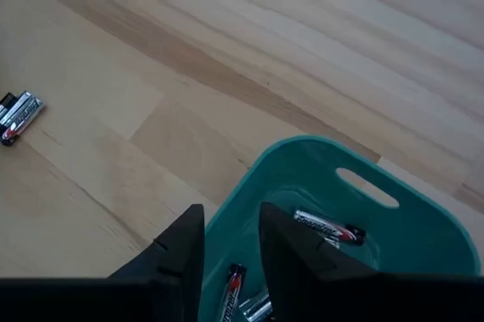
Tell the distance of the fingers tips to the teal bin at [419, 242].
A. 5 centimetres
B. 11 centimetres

B. 11 centimetres

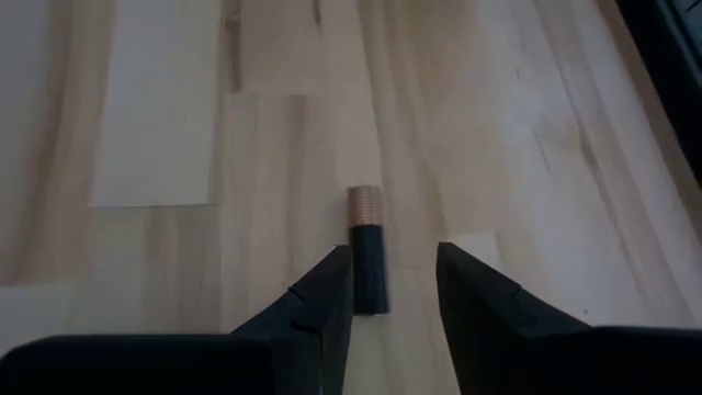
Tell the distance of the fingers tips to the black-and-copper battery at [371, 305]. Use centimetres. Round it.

3 centimetres

